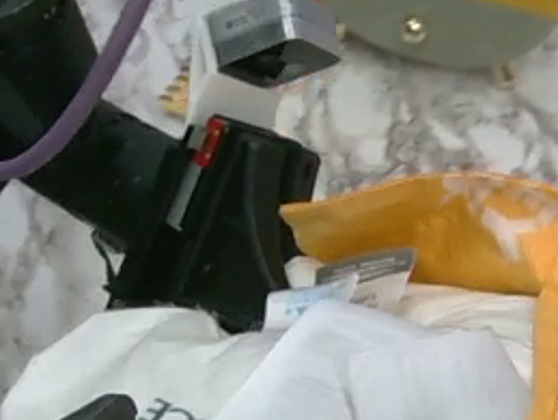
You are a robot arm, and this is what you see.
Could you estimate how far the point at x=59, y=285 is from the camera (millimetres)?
628 millimetres

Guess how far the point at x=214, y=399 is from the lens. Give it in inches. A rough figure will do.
10 inches

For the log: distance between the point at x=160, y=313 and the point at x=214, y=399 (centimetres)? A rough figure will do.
6 centimetres

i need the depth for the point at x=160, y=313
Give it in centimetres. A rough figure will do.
31 centimetres

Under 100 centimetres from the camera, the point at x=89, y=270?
yes

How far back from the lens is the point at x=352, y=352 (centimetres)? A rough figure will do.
26 centimetres

